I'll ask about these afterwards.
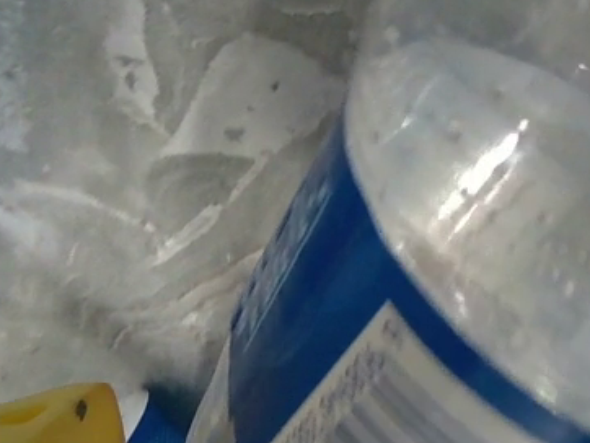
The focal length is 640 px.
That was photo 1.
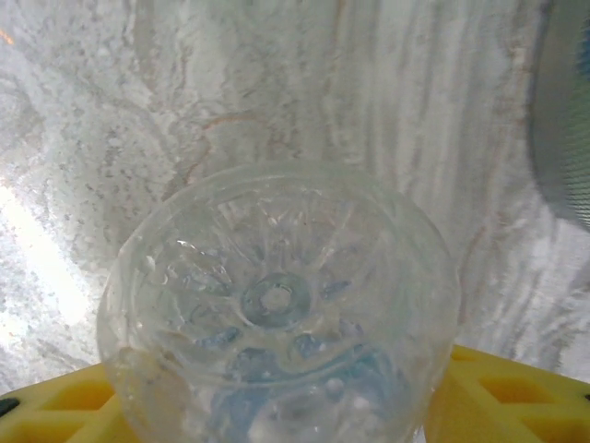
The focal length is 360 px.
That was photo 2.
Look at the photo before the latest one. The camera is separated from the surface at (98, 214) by 0.14 m.
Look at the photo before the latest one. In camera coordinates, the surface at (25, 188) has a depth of 0.14 m.
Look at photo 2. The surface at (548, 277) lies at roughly 0.23 m from the camera.
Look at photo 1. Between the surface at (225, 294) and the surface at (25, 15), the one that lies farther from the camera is the surface at (225, 294).
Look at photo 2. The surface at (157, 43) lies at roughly 0.09 m from the camera.
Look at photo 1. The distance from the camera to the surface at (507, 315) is 0.06 m.
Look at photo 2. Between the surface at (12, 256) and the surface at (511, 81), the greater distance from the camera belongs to the surface at (511, 81).
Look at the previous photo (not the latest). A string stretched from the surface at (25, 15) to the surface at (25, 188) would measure 0.04 m.
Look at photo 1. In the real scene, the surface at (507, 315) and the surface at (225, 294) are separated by 0.09 m, point to point.
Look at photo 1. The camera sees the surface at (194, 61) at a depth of 0.11 m.
